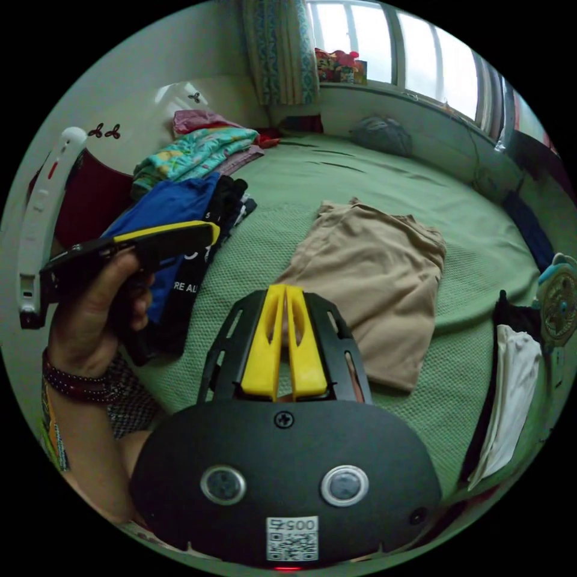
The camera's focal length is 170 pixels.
Query: Pixel x=397, y=235 — depth? I need it in millimetres. Tell me briefly.
Result: From where the picture was taken, pixel x=397, y=235 is about 290 mm away.
Query: How far apart are pixel x=412, y=401 and pixel x=336, y=155 in real space, point to point? I need it in millimetres. Tell me briefly.
Result: From pixel x=412, y=401 to pixel x=336, y=155 it is 958 mm.
Query: Which of the two, pixel x=412, y=401 or pixel x=229, y=247, is further from the camera? Tell me briefly.
Result: Out of pixel x=412, y=401 and pixel x=229, y=247, the one further from the camera is pixel x=229, y=247.
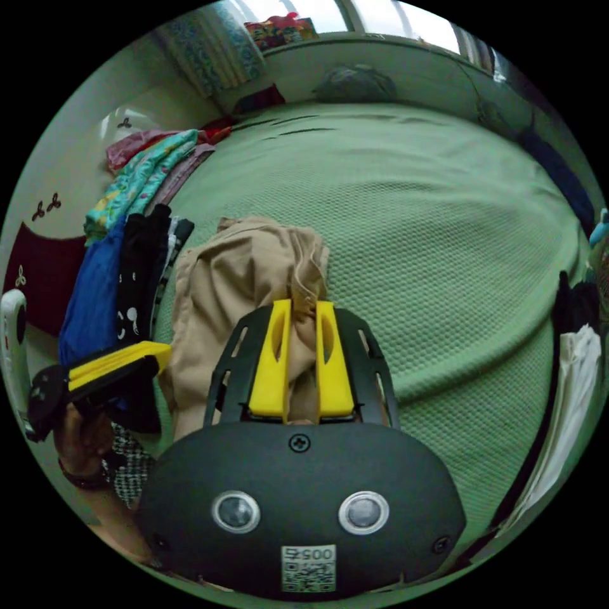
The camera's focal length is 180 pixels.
Query: Pixel x=257, y=206 — depth? I need it in millimetres. Tell me briefly.
Result: From where the picture was taken, pixel x=257, y=206 is about 263 mm away.
Query: How far apart are pixel x=452, y=333 and pixel x=434, y=262 in real space, point to point? I need it in millimetres. Tell me briefly.
Result: From pixel x=452, y=333 to pixel x=434, y=262 it is 85 mm.
Query: Which of the two, pixel x=443, y=179 or pixel x=436, y=306, is further from the camera? Tell me briefly.
Result: Out of pixel x=443, y=179 and pixel x=436, y=306, the one further from the camera is pixel x=443, y=179.
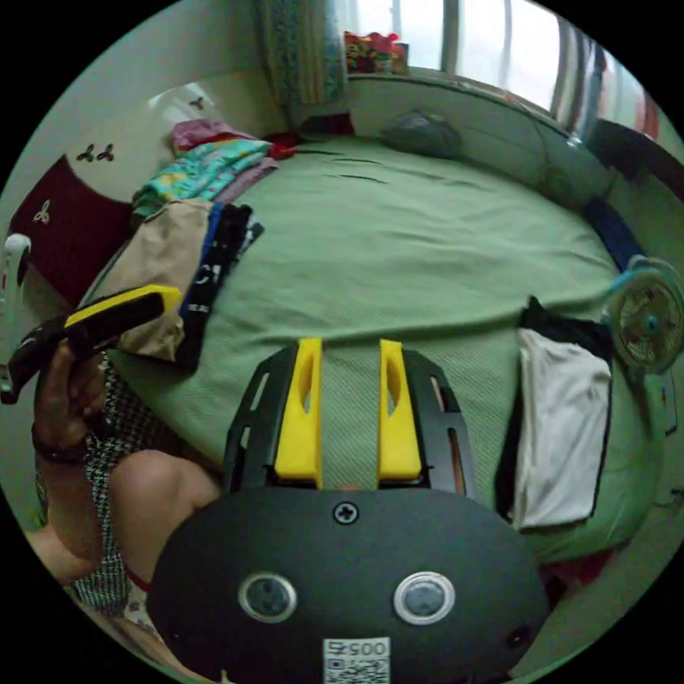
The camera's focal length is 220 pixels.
Query: Pixel x=262, y=475 — depth? I need it in millimetres. Tell me briefly.
Result: From where the picture was taken, pixel x=262, y=475 is about 58 mm away.
Query: How far apart are pixel x=479, y=477 and pixel x=418, y=215 in real space, point to point? I need it in millimetres. Tell me briefly.
Result: From pixel x=479, y=477 to pixel x=418, y=215 it is 618 mm.
Query: Which of the two, pixel x=418, y=215 or pixel x=514, y=276, is further from the camera? Tell me briefly.
Result: Out of pixel x=418, y=215 and pixel x=514, y=276, the one further from the camera is pixel x=418, y=215.
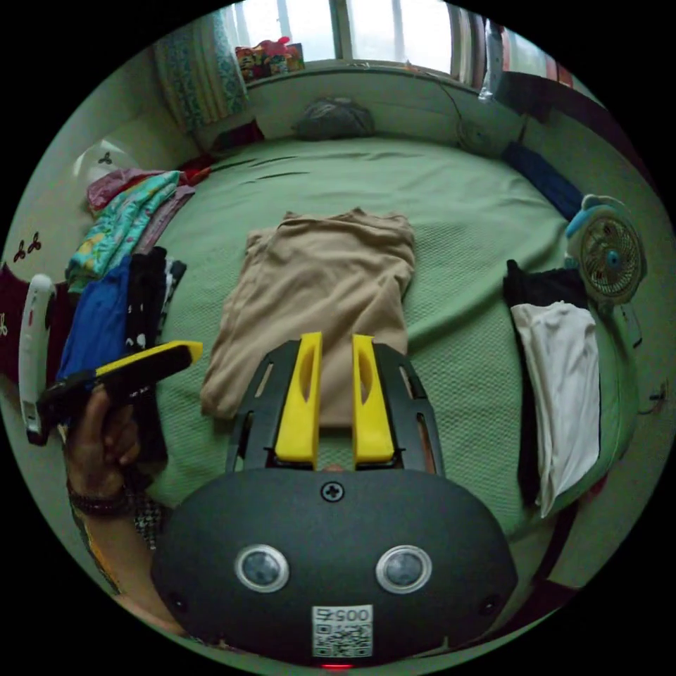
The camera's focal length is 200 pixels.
Query: Pixel x=282, y=306 — depth? I need it in millimetres. Tell me briefly.
Result: From where the picture was taken, pixel x=282, y=306 is about 263 mm away.
Query: How far apart are pixel x=188, y=474 and pixel x=400, y=324 in real space, point to point? I need it in millimetres. Tell me briefly.
Result: From pixel x=188, y=474 to pixel x=400, y=324 it is 389 mm.
